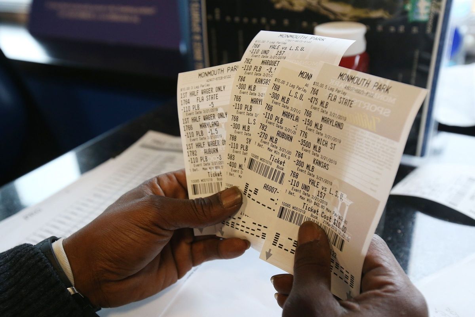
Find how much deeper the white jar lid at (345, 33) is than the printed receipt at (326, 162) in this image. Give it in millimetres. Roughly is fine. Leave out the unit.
189
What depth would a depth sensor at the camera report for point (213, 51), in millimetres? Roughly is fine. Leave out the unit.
917
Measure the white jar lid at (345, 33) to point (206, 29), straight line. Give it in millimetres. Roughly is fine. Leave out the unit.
260
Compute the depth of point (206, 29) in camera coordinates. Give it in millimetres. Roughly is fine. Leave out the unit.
902
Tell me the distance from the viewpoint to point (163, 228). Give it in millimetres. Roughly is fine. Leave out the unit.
587
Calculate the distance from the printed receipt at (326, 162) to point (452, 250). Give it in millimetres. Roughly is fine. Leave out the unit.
212
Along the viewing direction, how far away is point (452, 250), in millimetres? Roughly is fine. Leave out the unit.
642
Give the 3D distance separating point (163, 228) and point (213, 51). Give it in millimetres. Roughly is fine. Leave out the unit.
402
